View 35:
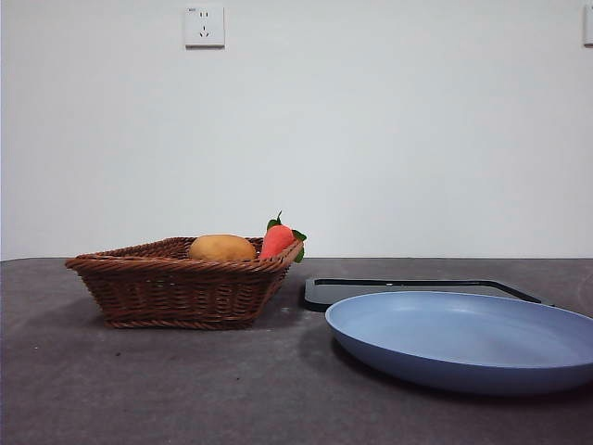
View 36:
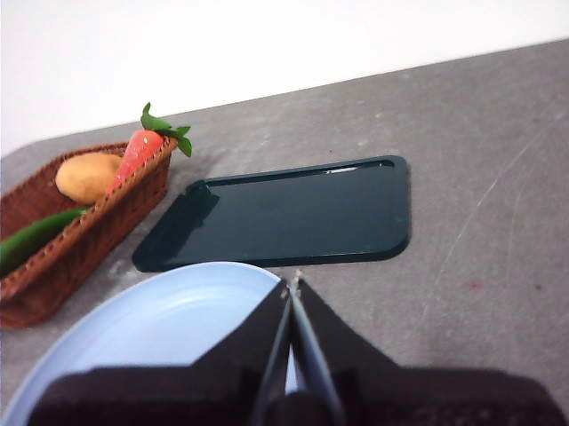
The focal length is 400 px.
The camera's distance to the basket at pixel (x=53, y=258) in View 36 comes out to 33.2 cm.
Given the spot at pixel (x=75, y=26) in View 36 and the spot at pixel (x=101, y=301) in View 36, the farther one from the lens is the spot at pixel (x=75, y=26) in View 36.
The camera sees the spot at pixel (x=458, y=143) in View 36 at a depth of 42.9 cm.
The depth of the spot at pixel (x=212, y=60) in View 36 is 73.2 cm.
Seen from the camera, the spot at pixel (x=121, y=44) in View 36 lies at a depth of 74.5 cm.
